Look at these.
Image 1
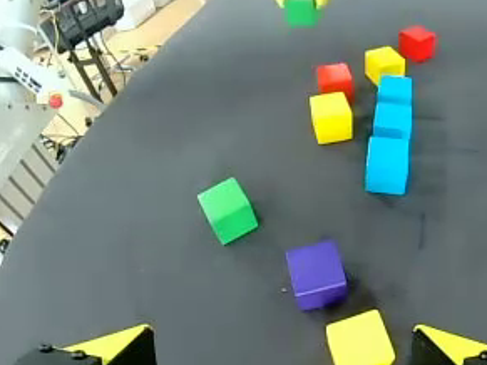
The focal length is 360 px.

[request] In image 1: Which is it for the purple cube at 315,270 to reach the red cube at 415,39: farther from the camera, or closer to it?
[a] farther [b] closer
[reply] a
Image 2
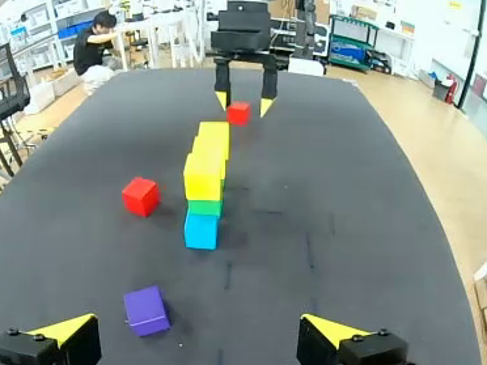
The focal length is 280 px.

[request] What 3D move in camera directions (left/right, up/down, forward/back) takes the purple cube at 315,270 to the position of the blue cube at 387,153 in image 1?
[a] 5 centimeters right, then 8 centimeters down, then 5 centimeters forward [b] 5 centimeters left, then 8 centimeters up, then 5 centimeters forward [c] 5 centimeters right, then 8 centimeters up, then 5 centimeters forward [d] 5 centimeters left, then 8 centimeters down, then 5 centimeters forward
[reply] c
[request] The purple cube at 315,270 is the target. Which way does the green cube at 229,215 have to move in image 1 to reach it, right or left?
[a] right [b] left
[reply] a
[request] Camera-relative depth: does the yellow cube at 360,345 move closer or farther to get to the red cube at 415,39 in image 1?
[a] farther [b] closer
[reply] a
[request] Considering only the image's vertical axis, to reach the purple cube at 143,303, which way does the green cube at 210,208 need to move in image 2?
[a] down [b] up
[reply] a
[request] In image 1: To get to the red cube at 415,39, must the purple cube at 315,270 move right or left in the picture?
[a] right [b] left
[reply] a
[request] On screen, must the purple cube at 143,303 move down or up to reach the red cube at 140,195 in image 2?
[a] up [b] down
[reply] a
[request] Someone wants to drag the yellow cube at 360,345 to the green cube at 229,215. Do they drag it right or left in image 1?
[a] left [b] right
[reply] a
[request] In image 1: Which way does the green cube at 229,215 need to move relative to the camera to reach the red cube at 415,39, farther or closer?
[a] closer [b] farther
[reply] b
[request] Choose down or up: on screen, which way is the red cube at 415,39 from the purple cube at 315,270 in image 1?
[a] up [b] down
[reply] a
